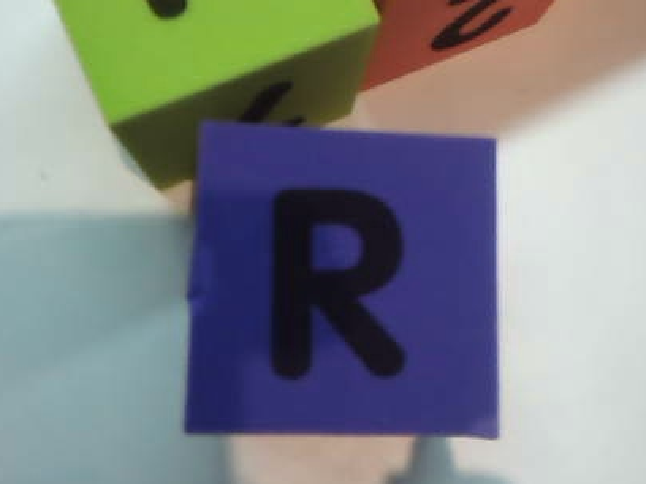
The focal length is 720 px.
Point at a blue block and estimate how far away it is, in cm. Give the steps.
Location: (342, 272)
Opposite edges: (193, 277), (495, 282)
Span in pixels = √((495 − 193)² + (282 − 277)²) = 302 px
Actual span ≈ 5.0 cm
Depth = focal length × actual span / span in pixels = 720 × 5.0 / 302 = 11.9 cm
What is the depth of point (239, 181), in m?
0.118
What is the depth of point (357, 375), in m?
0.115
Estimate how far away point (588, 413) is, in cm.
17.1
